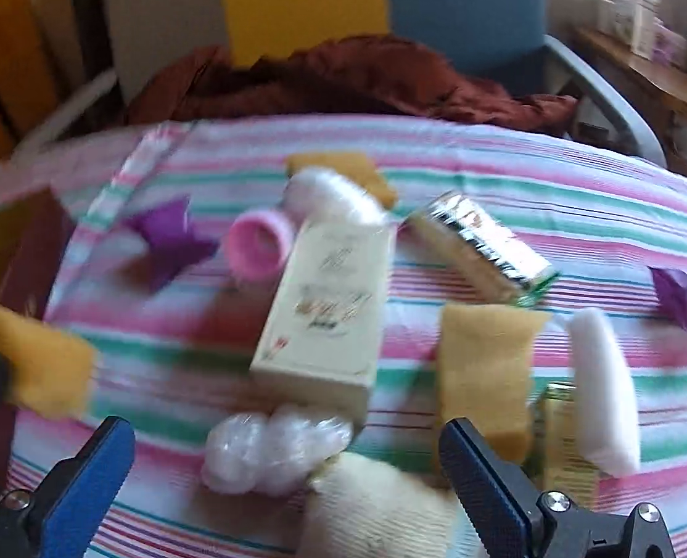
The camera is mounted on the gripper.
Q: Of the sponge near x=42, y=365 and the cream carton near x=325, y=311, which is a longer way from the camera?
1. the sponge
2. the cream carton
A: 2
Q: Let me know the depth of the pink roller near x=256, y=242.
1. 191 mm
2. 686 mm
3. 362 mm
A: 1
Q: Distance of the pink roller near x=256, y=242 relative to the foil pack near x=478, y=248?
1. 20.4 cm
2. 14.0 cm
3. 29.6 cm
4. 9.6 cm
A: 2
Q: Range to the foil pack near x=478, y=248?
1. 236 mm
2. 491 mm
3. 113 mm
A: 1
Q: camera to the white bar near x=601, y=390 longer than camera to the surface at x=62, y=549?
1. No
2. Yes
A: 2
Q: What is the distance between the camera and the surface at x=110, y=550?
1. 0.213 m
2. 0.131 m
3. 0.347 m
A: 2
